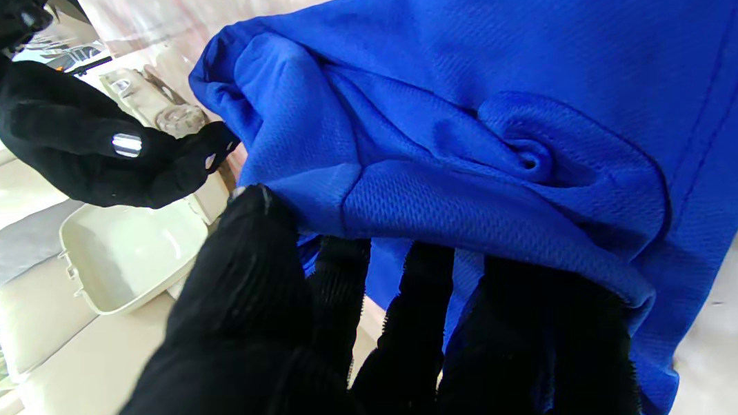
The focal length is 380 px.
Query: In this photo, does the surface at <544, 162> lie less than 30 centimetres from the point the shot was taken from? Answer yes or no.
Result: Yes.
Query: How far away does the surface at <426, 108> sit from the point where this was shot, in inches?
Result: Looks like 5.4 inches.
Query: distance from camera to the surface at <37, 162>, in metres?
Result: Its depth is about 0.233 metres.
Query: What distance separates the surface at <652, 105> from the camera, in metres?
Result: It's roughly 0.096 metres from the lens.
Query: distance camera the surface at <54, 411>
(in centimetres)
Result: 45.7 centimetres.
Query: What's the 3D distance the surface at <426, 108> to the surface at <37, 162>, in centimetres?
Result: It's about 25.3 centimetres.
